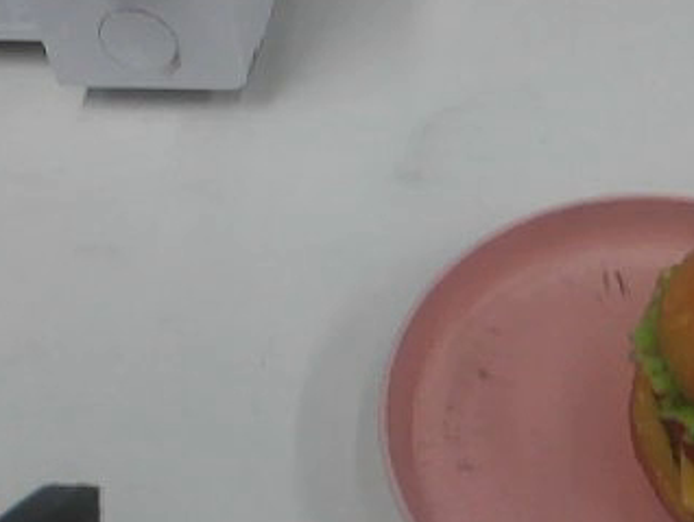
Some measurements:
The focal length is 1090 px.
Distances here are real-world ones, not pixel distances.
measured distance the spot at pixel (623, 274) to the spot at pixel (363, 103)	16.2 cm
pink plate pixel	(527, 429)
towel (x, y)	Not found
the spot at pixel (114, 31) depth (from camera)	50.4 cm
